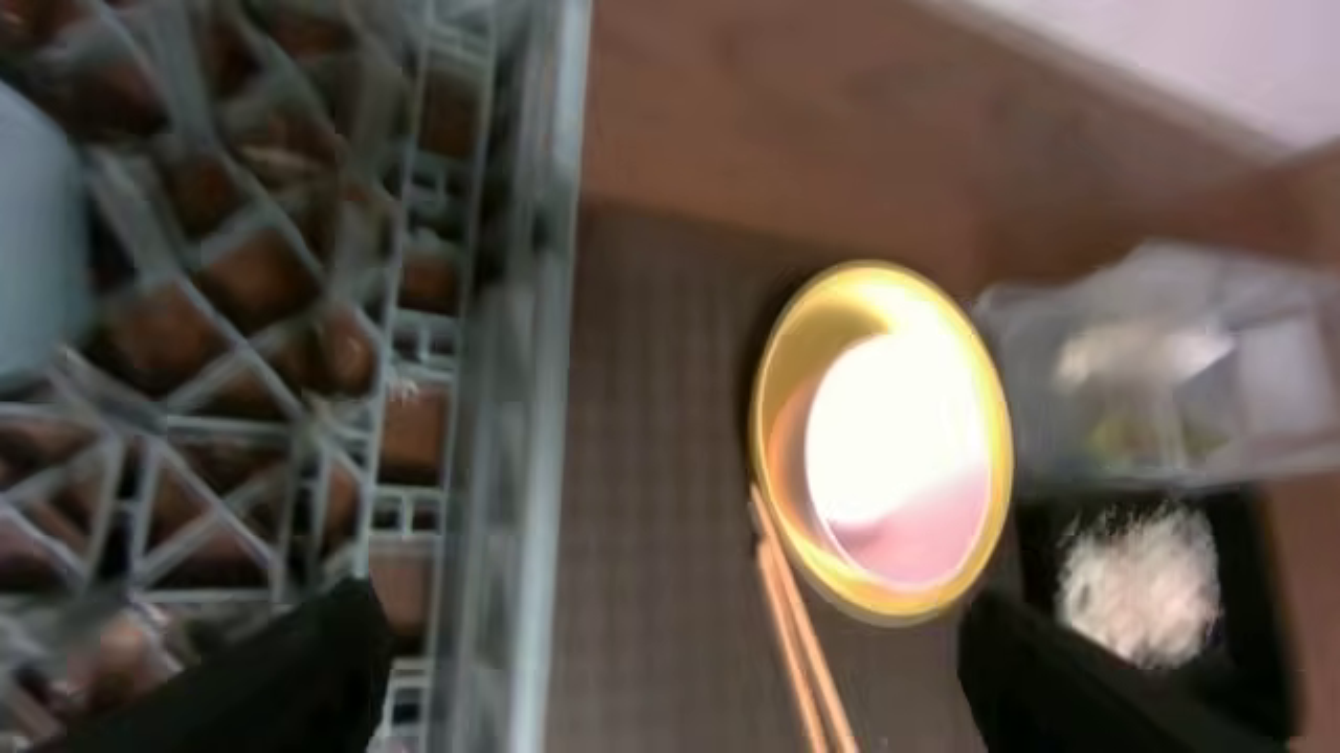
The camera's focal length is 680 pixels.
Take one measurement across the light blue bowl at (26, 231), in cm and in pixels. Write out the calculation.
Actual size ≈ 6.0 cm
Edge pixels: (46, 118), (46, 362)
Size in pixels = 362 - 118 = 244 px
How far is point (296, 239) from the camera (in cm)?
25.4
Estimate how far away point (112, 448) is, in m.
0.212
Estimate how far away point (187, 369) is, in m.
0.231
